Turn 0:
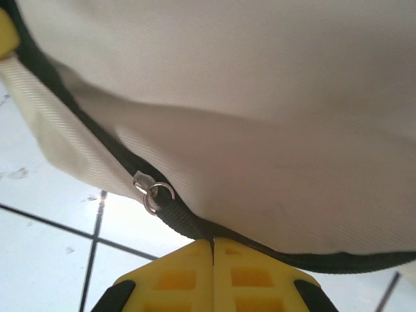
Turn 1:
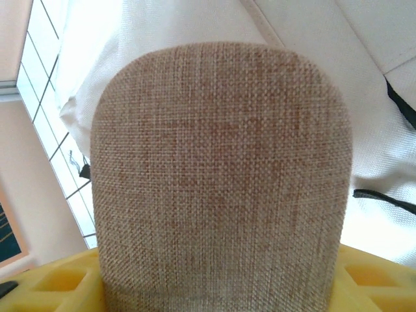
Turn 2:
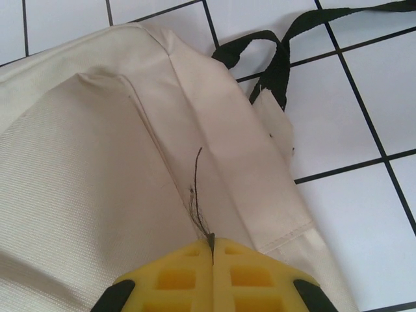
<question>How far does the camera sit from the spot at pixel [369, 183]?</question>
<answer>Roughly 0.195 m from the viewpoint.</answer>
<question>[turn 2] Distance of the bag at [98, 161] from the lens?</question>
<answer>It's about 0.174 m away.</answer>
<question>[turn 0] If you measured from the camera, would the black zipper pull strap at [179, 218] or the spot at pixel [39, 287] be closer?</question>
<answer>The black zipper pull strap at [179, 218] sits closer.</answer>
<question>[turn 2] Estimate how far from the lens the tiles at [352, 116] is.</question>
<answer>Somewhere near 0.209 m.</answer>
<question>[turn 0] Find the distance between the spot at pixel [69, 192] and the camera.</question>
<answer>The spot at pixel [69, 192] sits about 0.179 m away.</answer>
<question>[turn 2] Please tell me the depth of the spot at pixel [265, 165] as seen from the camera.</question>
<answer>Around 0.203 m.</answer>
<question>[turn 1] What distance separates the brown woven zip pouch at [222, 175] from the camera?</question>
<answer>That's 0.055 m.</answer>
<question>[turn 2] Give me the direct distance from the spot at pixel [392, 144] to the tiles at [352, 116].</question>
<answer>Estimated: 0.036 m.</answer>
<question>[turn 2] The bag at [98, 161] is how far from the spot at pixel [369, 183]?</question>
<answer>About 0.201 m, straight-line.</answer>
